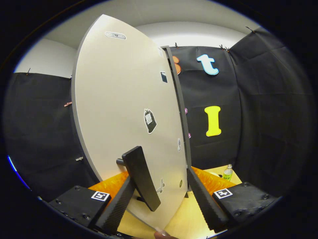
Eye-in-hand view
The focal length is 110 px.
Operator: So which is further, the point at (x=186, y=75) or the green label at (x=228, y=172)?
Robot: The point at (x=186, y=75)
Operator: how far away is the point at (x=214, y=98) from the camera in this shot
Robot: 81 cm
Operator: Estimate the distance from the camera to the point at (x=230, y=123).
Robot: 82 cm
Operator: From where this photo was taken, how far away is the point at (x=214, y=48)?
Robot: 75 cm
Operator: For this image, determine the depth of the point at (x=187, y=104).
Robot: 85 cm
